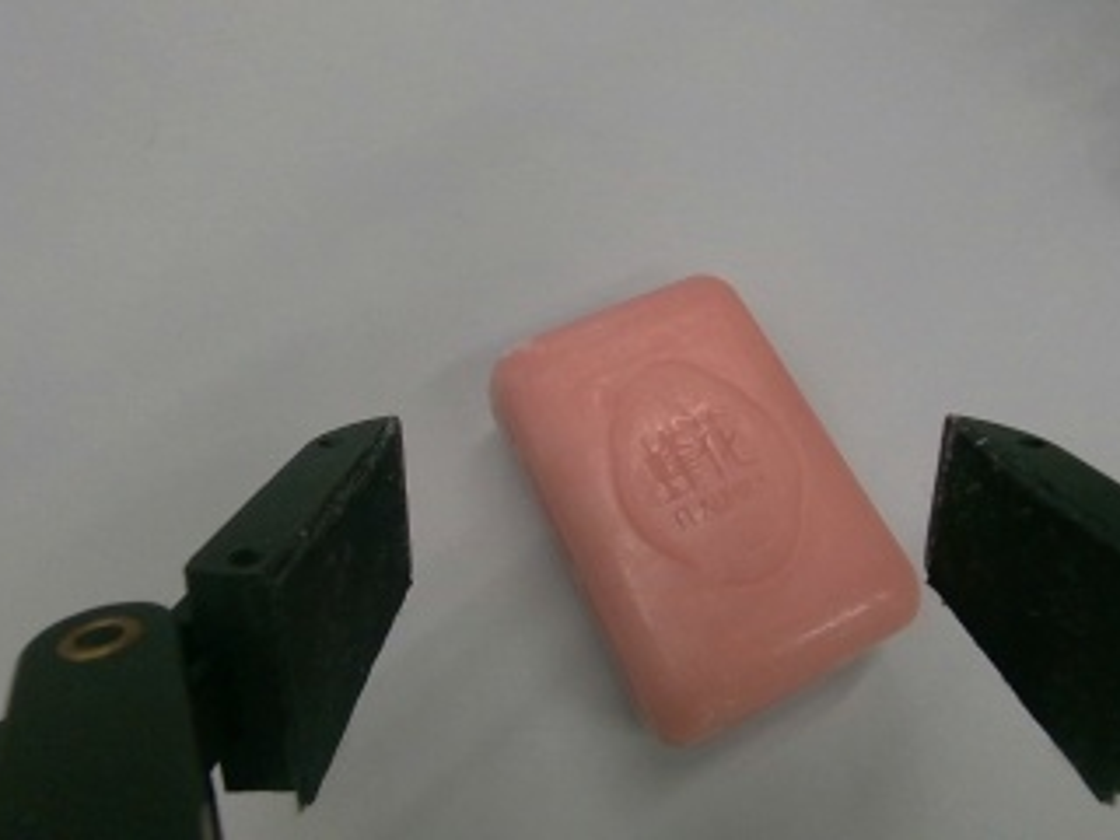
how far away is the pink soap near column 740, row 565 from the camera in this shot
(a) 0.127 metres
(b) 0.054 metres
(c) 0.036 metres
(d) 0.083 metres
a

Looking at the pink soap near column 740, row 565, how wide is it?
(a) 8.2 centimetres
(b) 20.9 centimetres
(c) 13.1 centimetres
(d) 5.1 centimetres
d

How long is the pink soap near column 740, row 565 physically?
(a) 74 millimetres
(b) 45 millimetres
a

